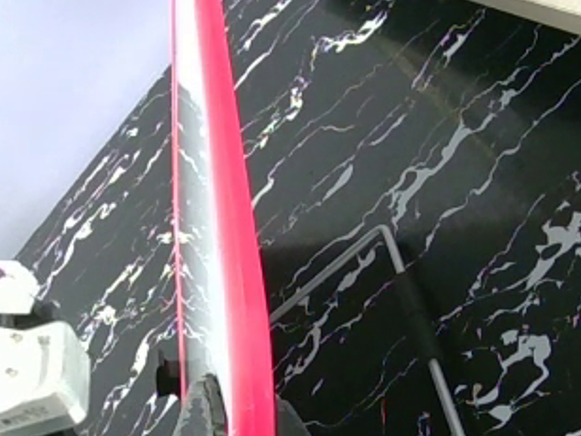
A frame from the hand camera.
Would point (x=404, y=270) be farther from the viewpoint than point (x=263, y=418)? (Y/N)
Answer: Y
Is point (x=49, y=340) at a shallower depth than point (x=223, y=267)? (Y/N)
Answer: N
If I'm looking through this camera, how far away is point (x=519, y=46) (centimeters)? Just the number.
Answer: 40.6
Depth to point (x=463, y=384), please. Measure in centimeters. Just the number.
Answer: 31.9
